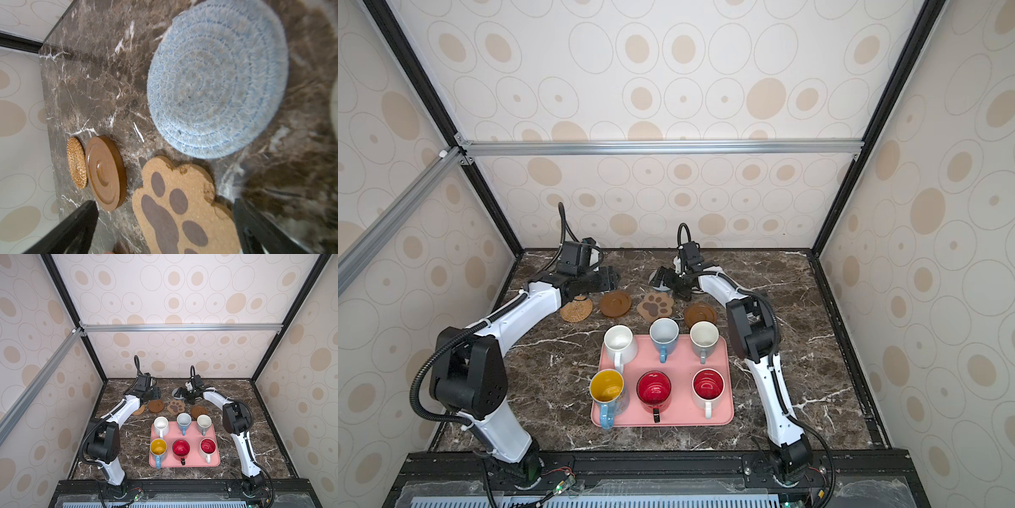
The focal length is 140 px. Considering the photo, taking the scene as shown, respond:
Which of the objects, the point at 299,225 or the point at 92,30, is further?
the point at 92,30

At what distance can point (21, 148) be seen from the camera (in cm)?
46.2

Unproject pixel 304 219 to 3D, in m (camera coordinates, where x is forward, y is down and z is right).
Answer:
(0.083, 0.049, 0.077)

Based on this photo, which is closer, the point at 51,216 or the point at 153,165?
the point at 153,165

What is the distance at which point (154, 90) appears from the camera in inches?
5.36

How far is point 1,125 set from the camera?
0.42m

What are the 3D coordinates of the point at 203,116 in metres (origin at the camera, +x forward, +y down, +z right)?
(0.109, -0.008, 0.026)

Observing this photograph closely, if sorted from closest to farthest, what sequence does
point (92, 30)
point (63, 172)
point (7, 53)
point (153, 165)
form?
point (153, 165) < point (92, 30) < point (63, 172) < point (7, 53)

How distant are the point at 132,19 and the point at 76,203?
40.6 cm

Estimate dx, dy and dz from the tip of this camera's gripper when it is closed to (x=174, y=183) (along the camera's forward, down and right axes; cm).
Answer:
(3.8, -0.1, 0.8)

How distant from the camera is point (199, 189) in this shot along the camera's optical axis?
0.12 metres

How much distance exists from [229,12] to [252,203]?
0.12 metres

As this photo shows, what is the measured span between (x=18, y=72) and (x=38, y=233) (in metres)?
0.54

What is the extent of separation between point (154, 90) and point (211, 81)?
56mm

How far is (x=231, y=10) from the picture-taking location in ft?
0.29

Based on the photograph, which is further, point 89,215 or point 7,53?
point 7,53

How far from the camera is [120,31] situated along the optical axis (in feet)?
0.55

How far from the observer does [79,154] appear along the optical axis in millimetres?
285

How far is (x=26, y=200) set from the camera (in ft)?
1.58

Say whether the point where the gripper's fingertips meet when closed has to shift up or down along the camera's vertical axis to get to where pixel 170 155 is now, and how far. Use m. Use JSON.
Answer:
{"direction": "up", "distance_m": 0.024}

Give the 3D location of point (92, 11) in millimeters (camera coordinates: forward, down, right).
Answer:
(200, -154, -109)

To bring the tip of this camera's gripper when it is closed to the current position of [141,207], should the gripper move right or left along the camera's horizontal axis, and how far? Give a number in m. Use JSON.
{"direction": "left", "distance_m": 0.029}

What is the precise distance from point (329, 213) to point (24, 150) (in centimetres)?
69.6

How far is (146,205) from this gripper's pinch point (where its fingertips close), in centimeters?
7.9

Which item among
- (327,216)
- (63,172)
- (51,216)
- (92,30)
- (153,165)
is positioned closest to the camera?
(327,216)

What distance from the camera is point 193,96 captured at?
0.11m

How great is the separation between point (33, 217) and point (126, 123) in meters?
0.62
